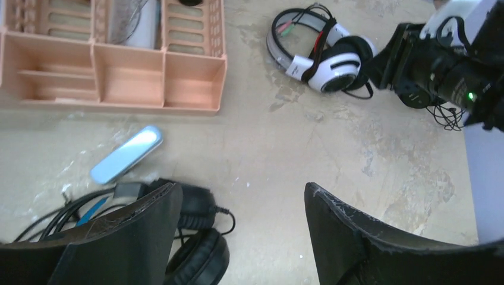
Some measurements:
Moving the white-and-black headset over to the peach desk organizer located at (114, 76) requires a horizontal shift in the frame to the left.
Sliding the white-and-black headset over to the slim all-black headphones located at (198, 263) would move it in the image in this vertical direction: down.
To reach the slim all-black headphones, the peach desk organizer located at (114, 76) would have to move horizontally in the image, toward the right.
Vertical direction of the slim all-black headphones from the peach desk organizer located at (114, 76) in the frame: down
